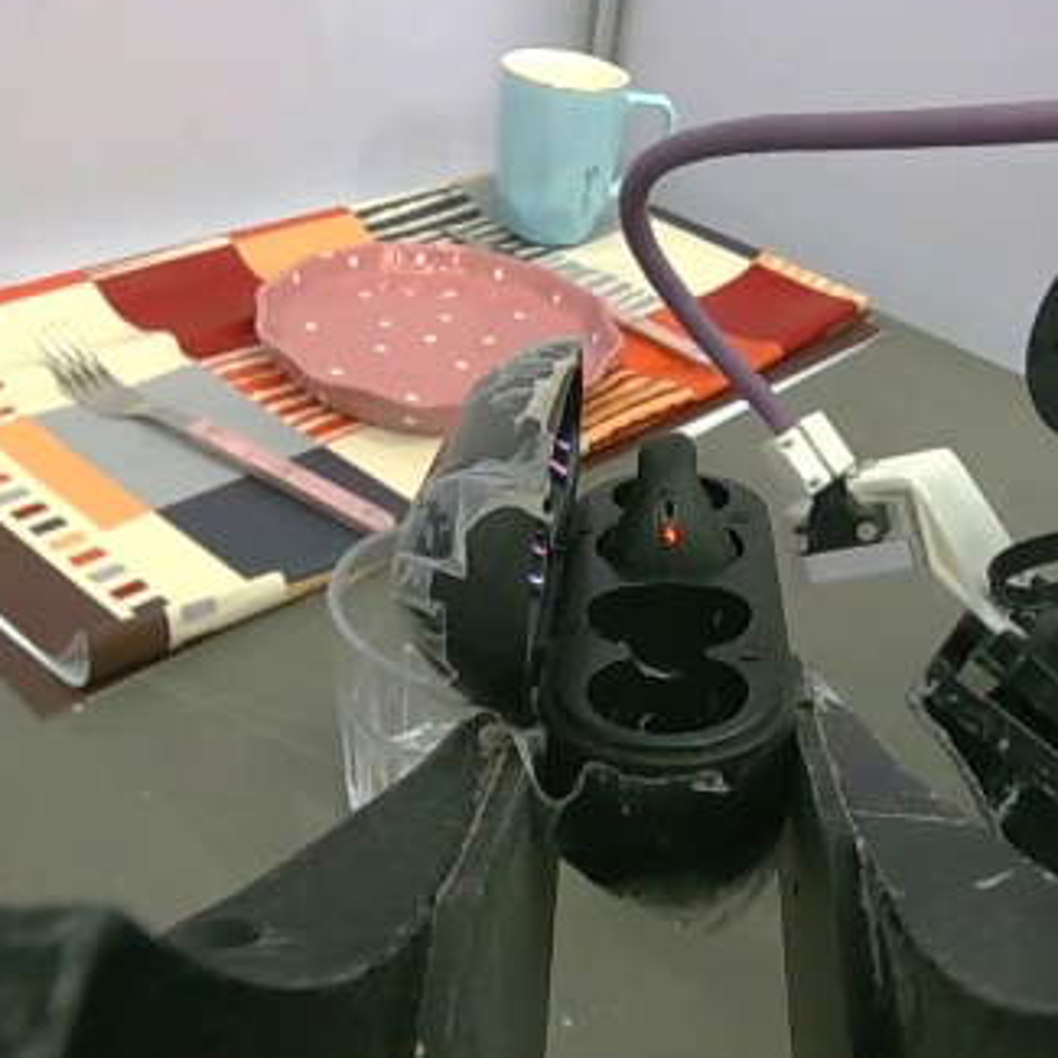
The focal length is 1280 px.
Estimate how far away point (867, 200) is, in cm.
90.7
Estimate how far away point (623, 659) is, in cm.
11.8
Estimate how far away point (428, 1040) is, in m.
0.07
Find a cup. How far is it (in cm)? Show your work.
Location: (568, 105)
Edge pixels: (580, 241), (591, 55)
Size in the image = √((591 - 580)² + (241 - 55)²) = 186 px
Real size ≈ 12.2 cm
Depth = focal length × real size / size in the image = 1280 × 12.2 / 186 = 84.0 cm
